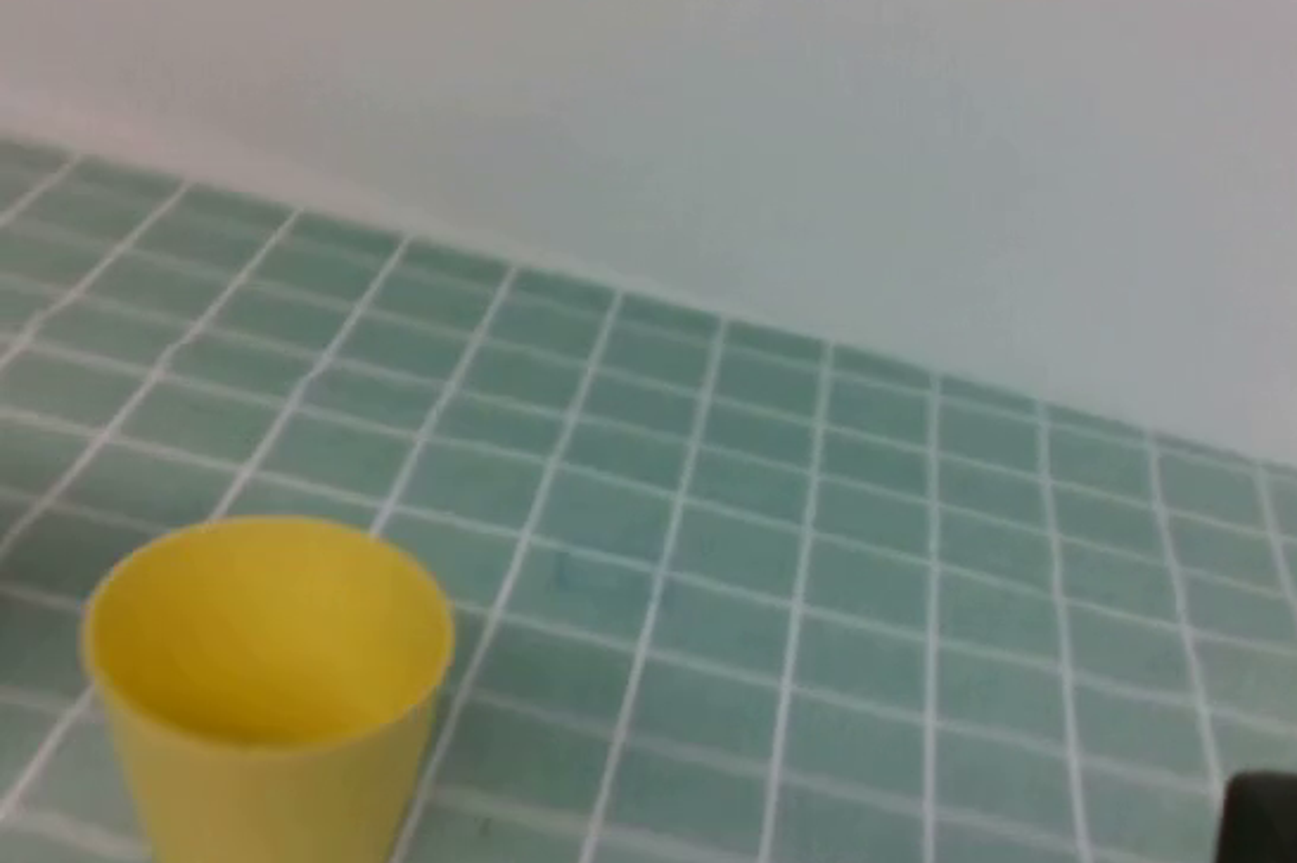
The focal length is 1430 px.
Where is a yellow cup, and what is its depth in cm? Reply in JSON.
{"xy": [266, 653], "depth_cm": 37.8}
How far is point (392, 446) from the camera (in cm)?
52.2
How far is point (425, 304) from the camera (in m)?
0.602
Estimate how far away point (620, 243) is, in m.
0.639
